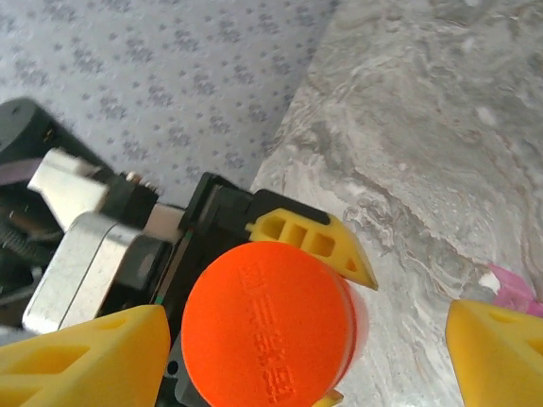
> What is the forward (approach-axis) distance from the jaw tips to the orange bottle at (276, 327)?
To be level with the orange bottle at (276, 327), the gripper must still advance 0.5 centimeters.
